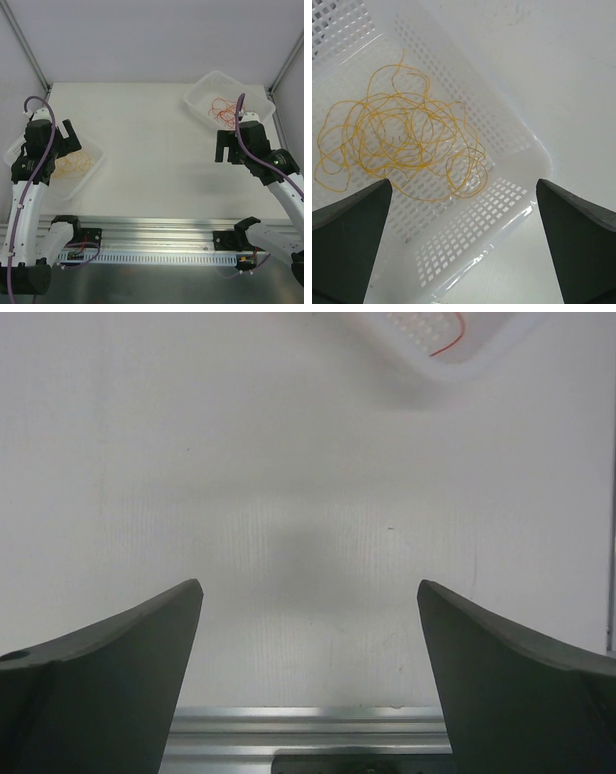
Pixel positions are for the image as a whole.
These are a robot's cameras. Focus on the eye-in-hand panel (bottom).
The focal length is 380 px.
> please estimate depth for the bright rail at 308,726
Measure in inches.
around 15.4 in
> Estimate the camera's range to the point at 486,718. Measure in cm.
around 9.2 cm
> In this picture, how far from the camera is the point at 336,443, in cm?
around 38.5 cm
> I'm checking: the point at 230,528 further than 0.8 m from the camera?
no
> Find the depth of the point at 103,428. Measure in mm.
around 378 mm
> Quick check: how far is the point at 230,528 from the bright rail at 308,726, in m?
around 0.222 m
